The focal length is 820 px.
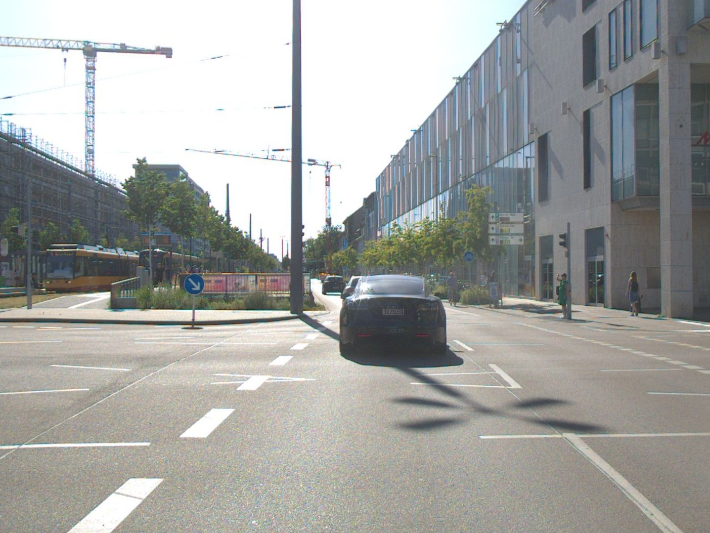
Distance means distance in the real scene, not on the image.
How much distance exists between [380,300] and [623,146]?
79.9ft

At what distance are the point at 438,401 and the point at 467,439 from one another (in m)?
2.16

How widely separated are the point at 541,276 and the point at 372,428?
133 feet

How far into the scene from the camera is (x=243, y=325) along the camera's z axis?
945 inches

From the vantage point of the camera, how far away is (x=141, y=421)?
8.21m

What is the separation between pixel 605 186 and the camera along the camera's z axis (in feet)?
120

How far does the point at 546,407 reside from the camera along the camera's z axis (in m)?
8.96

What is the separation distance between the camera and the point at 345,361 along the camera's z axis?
543 inches

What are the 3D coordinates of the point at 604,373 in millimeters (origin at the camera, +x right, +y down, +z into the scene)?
(3650, 1502, 11849)

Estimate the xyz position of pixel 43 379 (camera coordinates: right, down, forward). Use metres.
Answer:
(-4.36, 1.51, 11.64)

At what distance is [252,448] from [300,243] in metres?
23.7

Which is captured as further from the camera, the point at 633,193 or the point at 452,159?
the point at 452,159

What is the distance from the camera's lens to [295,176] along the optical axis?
101ft

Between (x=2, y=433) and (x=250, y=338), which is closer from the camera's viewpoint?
(x=2, y=433)

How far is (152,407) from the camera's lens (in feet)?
29.7

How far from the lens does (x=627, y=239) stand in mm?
36142

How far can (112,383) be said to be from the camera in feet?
36.6

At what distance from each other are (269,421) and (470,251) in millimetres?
39369

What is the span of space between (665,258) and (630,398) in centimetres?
2291

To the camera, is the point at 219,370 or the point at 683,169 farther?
the point at 683,169

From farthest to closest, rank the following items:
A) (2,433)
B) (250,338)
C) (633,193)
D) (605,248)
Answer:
1. (605,248)
2. (633,193)
3. (250,338)
4. (2,433)

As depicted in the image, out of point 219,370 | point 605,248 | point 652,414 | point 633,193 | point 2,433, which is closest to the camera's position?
point 2,433

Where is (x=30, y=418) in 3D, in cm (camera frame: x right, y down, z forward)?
(-330, 147, 845)
